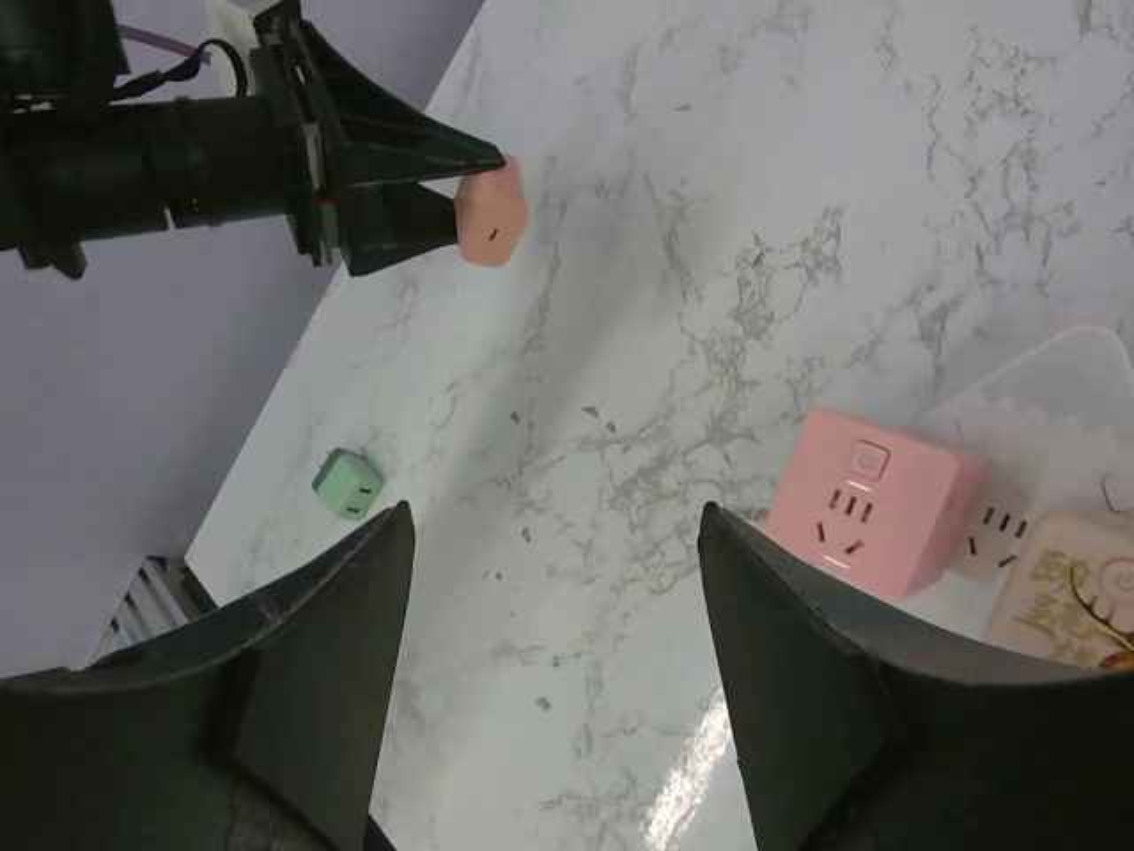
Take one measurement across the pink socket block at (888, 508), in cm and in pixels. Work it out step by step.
Physical span ≈ 7.1 cm
Edges: (788, 466), (959, 538)
Span in the image = √((959 − 788)² + (538 − 466)²) = 186 px
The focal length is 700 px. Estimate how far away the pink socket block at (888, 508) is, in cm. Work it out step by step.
Distance = focal length × physical span ÷ span in the image = 700 × 7.1 ÷ 186 = 26.7 cm
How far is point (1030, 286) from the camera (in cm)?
33.7
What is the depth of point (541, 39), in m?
0.600
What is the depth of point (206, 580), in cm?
63.8
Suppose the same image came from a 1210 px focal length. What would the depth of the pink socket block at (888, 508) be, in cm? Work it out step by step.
Distance = focal length × physical span ÷ span in the image = 1210 × 7.1 ÷ 186 = 46.2 cm
